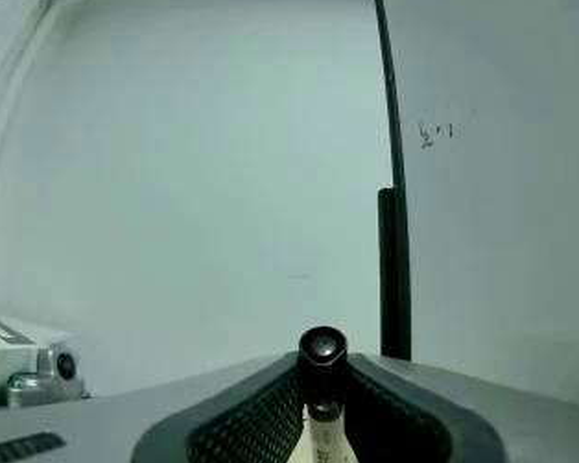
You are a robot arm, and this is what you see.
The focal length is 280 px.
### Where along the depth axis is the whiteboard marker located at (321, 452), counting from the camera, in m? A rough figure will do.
0.12 m.

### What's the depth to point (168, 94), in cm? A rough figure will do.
151 cm.

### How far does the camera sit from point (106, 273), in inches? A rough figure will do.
54 in.

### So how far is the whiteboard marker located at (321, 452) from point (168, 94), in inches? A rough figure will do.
72 in.

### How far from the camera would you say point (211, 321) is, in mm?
1341 mm.

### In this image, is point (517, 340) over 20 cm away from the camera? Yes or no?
No.

